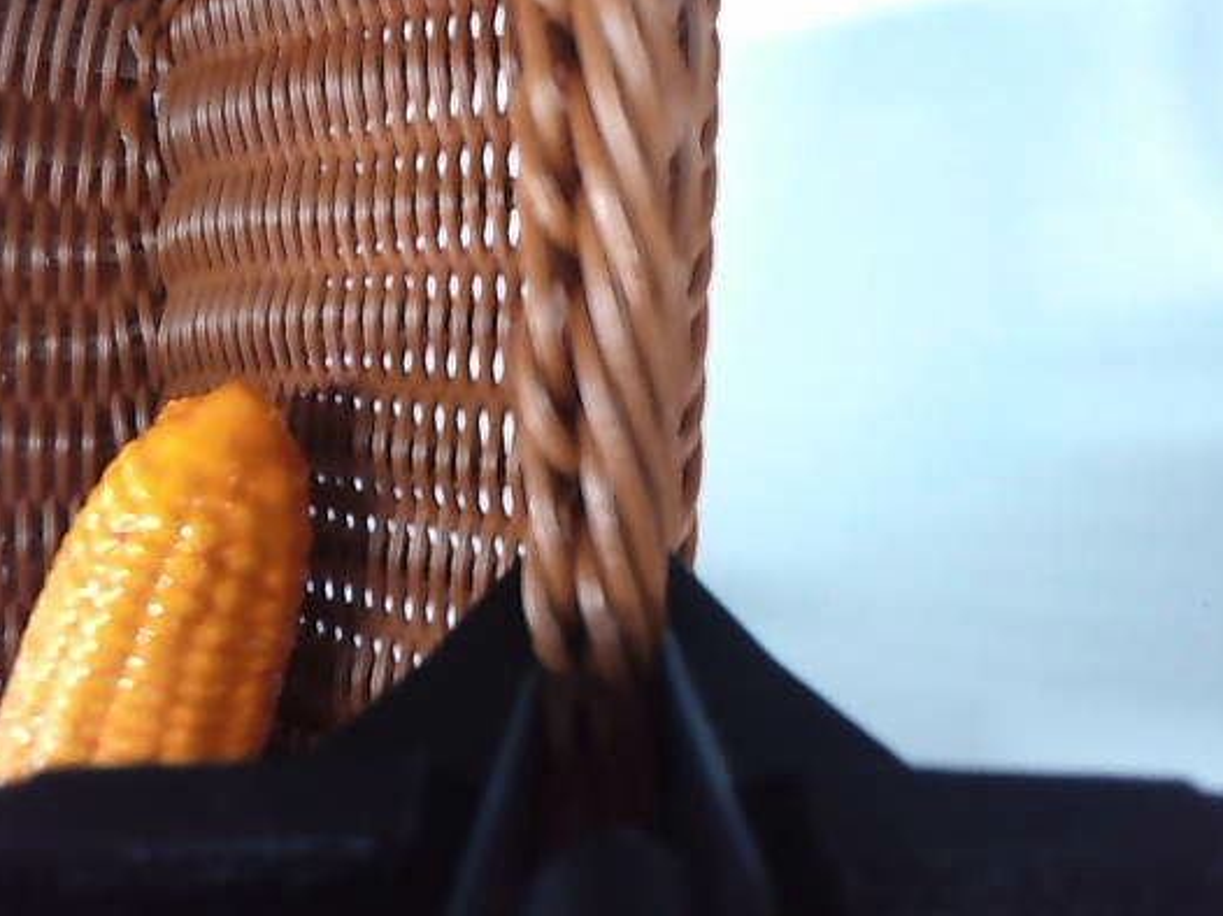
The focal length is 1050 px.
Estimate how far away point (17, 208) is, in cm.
24.1
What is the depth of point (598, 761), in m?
0.104
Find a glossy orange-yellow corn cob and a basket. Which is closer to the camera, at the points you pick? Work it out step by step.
Glossy orange-yellow corn cob: pixel (156, 638), depth ≈ 18.9 cm
Basket: pixel (317, 103), depth ≈ 21.9 cm
Comparison: 18.9 < 21.9
Closer: glossy orange-yellow corn cob
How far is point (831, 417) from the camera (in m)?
0.335
